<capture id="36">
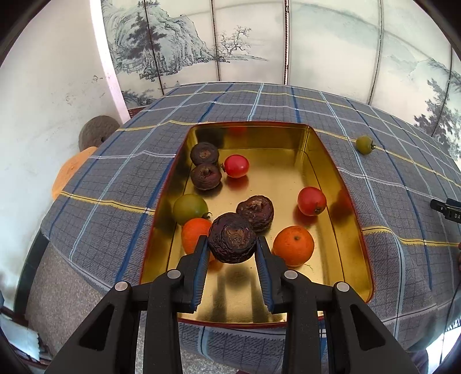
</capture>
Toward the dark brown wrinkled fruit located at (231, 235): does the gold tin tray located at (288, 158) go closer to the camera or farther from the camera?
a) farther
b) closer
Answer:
b
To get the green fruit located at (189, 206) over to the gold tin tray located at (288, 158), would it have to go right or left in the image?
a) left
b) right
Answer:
b
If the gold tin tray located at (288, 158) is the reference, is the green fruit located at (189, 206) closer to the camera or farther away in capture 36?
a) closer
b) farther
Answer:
a
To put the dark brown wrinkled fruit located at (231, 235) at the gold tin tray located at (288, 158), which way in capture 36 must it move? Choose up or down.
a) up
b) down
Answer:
a
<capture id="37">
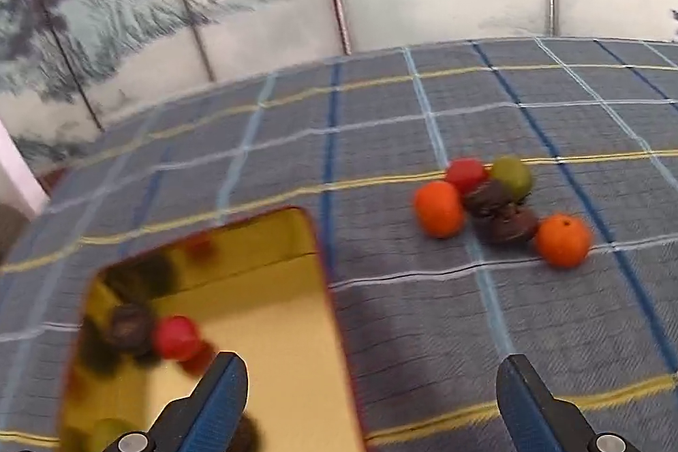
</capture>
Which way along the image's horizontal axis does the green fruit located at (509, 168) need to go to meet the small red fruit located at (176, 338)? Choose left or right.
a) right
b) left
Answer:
b
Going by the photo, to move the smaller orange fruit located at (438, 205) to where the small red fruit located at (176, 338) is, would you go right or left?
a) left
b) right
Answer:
a
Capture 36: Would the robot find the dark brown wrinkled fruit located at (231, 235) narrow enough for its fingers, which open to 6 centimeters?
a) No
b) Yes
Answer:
b
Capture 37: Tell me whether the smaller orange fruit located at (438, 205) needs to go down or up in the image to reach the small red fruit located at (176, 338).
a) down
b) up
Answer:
a
